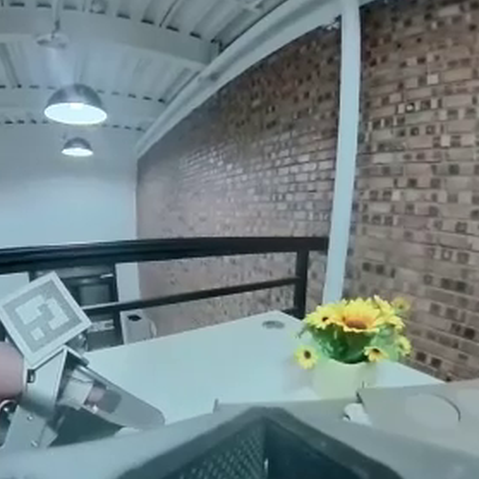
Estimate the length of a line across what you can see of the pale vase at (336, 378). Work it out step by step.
Actual span ≈ 10.7 cm
Opposite edges: (313, 378), (375, 378)
Apparent span = 375 - 313 = 62 px
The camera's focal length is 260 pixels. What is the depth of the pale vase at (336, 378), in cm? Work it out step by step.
Distance = focal length * actual span / apparent span = 260 * 10.7 / 62 = 44.9 cm
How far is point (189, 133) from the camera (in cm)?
272.3
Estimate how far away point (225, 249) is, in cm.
104.4
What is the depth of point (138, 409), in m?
0.223
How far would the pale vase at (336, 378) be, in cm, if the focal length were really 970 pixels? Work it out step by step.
Distance = focal length * actual span / apparent span = 970 * 10.7 / 62 = 167.4 cm
